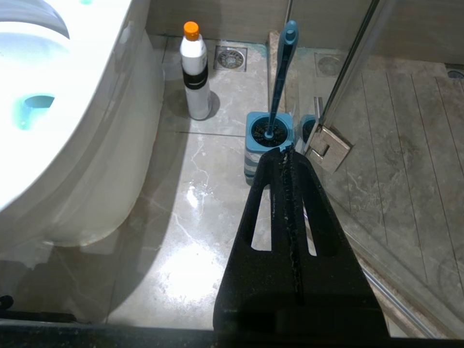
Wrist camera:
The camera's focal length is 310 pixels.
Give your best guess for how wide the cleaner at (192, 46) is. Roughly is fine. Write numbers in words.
fifty-seven millimetres
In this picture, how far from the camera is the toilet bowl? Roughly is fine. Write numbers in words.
five hundred forty-four millimetres
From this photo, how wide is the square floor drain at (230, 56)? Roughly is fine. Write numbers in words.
ninety-five millimetres
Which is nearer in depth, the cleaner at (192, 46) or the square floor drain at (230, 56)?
the cleaner
